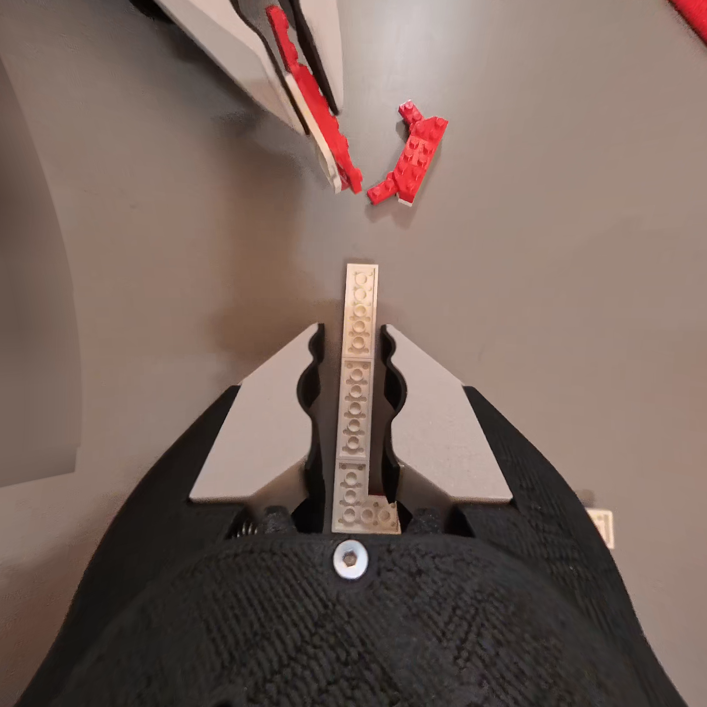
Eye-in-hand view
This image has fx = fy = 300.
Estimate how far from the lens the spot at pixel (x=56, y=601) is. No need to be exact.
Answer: Around 14 cm.
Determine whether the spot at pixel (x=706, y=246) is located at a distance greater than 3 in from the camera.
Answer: Yep
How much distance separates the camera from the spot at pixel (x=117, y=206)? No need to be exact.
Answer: Approximately 16 cm.
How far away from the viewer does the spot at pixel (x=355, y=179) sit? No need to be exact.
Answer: Looks like 11 cm.
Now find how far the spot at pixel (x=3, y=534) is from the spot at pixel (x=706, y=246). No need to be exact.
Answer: My estimate is 39 cm.
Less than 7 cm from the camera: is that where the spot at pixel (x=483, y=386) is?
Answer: Nope
